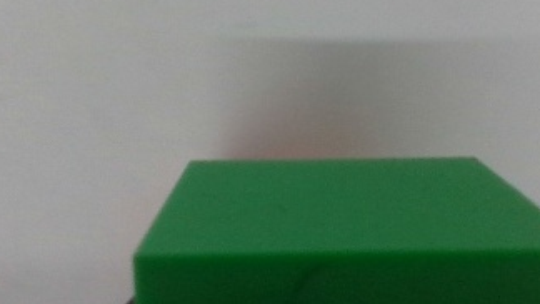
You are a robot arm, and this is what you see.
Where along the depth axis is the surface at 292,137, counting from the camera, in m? 0.247
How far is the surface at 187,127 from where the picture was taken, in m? 0.247
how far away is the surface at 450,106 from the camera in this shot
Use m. 0.247
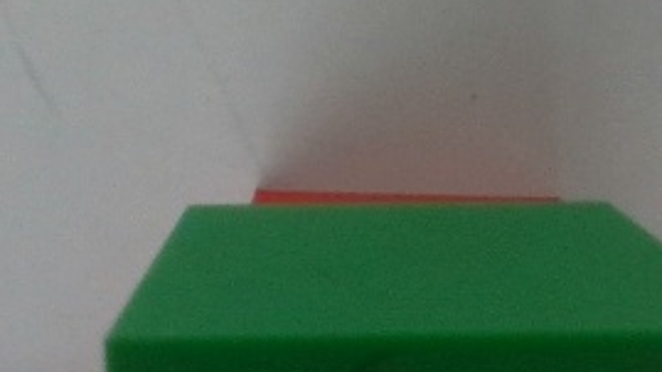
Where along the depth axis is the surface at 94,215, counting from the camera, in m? 0.174
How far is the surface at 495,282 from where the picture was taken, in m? 0.107
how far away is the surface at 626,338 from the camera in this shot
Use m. 0.088
